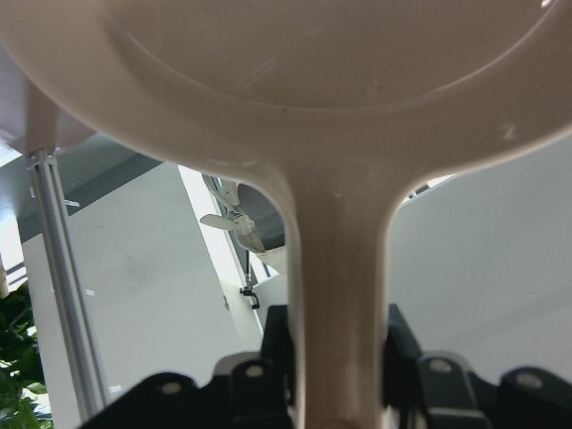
Check which of the point at (381, 77) and the point at (117, 189) is farther from the camera.

the point at (117, 189)

depth from camera for the point at (241, 300)

200.9 centimetres

How far away does the point at (344, 218) sit from the point where this was shot?

13.6 centimetres

Is the point at (329, 328) less than 9 centimetres from the camera?

nope

depth from camera for the point at (408, 14)

17.3 centimetres

How far away does the point at (286, 40) sit from the point where this was shot?

17.7 centimetres

